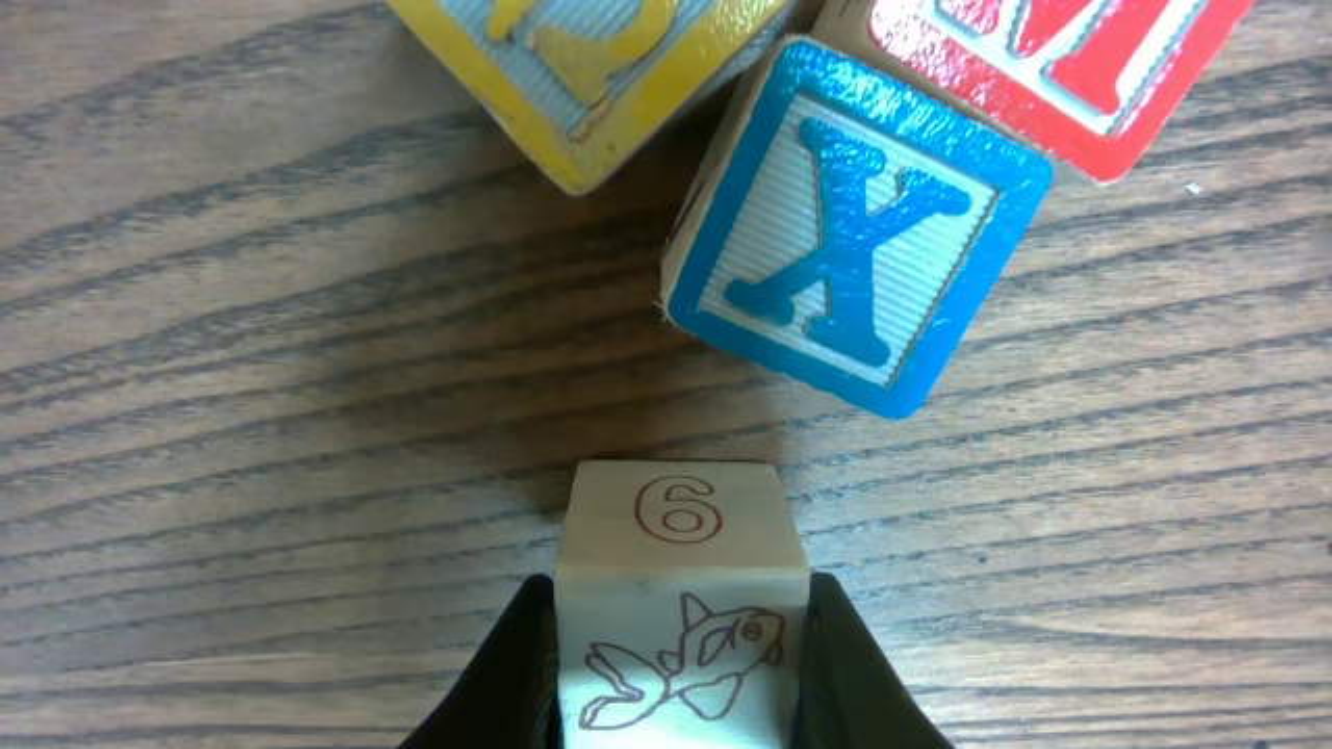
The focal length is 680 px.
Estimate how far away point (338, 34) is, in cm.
8.8
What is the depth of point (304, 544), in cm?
11.2
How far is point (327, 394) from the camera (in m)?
0.104
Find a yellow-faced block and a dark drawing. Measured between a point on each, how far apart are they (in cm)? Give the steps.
Yellow-faced block: at (579, 69), depth ≈ 6.2 cm
Dark drawing: at (729, 643), depth ≈ 8.3 cm
Offset across the image ≈ 6.3 cm
Depth offset = 8.3 - 6.2 = 2.1 cm
Straight-line distance = sqrt(offset across the image^2 + depth offset^2) = sqrt(6.3^2 + 2.1^2) = 6.6 cm
